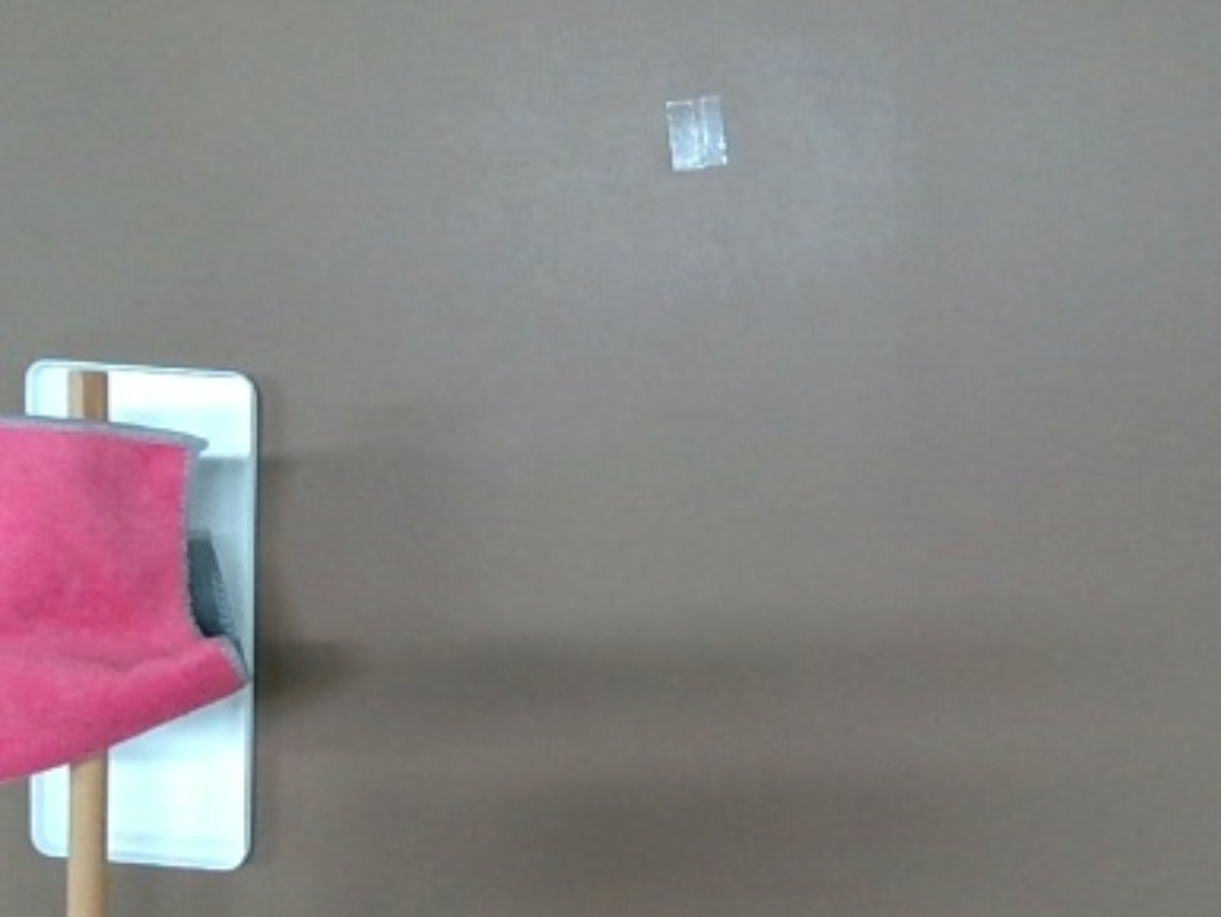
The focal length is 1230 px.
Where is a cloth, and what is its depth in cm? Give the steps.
Pixel: (36, 636)
Endpoints: (47, 767), (72, 419)
Size in the image = sqrt((72 - 47)^2 + (767 - 419)^2) = 349 px
Real size ≈ 13.0 cm
Depth = focal length * real size / size in the image = 1230 * 13.0 / 349 = 45.8 cm
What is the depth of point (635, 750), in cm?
58.6
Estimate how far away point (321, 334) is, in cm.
56.2
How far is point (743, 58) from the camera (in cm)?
53.9
